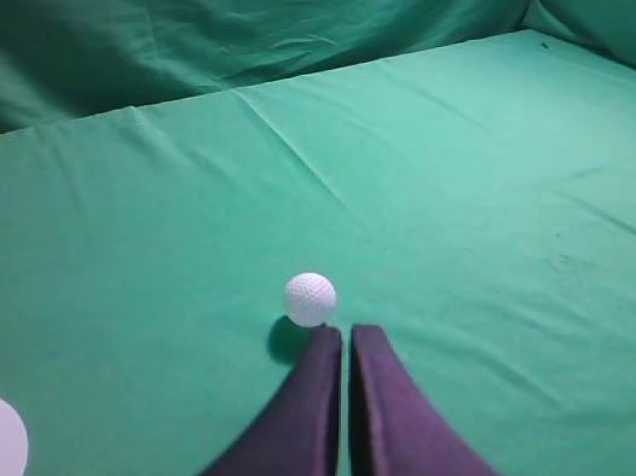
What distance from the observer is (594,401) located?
407 millimetres

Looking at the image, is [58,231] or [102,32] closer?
[58,231]

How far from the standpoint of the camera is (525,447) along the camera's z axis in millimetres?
380

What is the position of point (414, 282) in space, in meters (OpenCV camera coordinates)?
(0.081, 0.037, 0.497)

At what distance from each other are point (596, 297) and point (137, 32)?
58.7 centimetres

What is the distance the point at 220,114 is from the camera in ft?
2.38

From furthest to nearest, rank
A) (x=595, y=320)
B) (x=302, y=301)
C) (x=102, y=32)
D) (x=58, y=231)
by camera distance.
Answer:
(x=102, y=32)
(x=58, y=231)
(x=595, y=320)
(x=302, y=301)

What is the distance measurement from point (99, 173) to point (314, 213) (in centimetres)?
22.7

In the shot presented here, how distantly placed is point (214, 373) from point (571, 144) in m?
0.50

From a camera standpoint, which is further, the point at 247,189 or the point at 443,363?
the point at 247,189

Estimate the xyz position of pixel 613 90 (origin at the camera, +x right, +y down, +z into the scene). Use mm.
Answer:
(410, -205, 809)

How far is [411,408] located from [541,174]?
597 mm

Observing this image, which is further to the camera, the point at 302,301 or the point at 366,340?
the point at 302,301

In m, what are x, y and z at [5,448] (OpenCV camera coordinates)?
(-0.187, 0.126, 0.373)

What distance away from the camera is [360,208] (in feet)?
1.90

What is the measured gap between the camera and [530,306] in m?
0.48

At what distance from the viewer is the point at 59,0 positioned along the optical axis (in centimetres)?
66.5

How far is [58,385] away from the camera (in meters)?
0.41

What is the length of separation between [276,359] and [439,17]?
698mm

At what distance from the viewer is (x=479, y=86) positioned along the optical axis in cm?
80.9

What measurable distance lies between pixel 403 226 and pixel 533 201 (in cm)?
14.5

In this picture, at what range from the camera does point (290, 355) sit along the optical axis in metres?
0.43

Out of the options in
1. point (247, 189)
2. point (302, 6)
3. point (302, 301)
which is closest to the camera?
point (302, 301)
